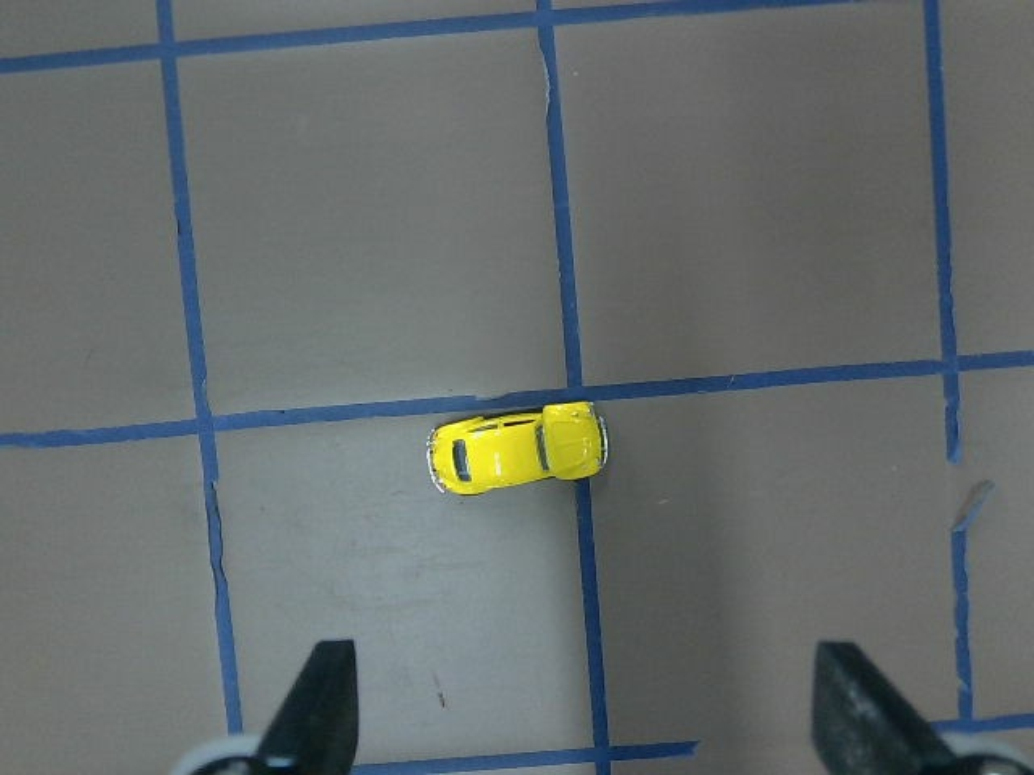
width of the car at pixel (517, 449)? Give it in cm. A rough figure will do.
It's about 4 cm across.
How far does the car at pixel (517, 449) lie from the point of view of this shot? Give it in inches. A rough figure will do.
The camera is 17 in from the car at pixel (517, 449).
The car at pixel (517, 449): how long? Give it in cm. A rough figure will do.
11 cm end to end.
